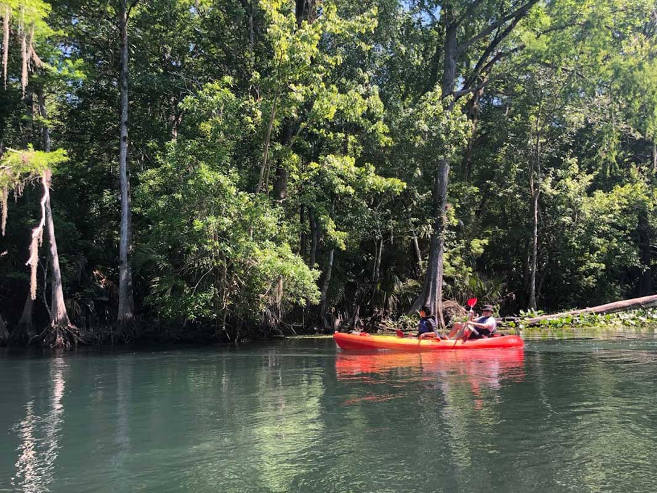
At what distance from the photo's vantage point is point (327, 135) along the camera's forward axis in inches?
742

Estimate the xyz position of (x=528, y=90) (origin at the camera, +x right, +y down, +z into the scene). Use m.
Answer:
(8.34, -6.51, 23.23)

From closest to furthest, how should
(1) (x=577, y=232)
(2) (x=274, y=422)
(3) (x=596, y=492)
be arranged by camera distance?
(3) (x=596, y=492) < (2) (x=274, y=422) < (1) (x=577, y=232)

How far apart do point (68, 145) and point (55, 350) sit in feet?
32.4

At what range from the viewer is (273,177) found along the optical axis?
19.7 m

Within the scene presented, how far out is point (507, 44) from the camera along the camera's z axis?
81.5ft

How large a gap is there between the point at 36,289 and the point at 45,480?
1534 cm

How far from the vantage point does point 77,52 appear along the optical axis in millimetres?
21412

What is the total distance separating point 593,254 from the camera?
81.3ft

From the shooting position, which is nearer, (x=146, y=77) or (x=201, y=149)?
(x=201, y=149)

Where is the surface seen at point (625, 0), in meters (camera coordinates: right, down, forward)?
(10.68, -8.81, 20.04)

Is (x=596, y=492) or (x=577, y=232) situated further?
(x=577, y=232)

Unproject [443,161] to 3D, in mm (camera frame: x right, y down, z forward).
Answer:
(4346, -3197, 20985)

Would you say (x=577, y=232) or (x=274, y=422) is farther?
(x=577, y=232)

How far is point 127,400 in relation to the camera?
8.81 meters

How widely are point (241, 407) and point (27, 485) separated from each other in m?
3.47

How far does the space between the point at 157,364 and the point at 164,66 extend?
13.6 meters

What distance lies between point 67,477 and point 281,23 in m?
13.5

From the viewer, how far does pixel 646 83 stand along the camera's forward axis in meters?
19.7

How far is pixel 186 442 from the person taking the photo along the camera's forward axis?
249 inches

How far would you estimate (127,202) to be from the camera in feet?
62.5

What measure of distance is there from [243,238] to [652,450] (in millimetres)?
11683

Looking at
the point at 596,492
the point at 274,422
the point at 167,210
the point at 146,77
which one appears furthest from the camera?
the point at 146,77
